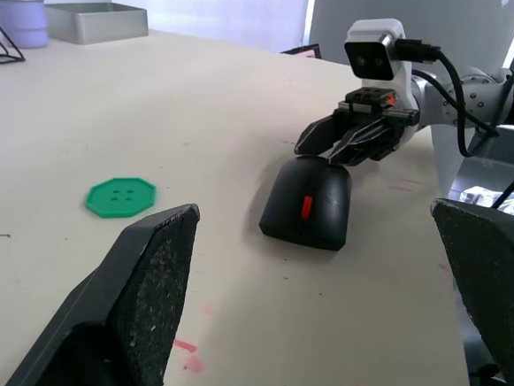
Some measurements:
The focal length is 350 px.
[request] From the camera's view, which side of the green disc should I push, left or right, to slide it away from the mouse? Answer in JSON.
[reply] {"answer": "right"}
[request] If the robot shifts sideways to the camera's right, does it go toward or away from the green disc? Answer in JSON.
[reply] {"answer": "away from"}
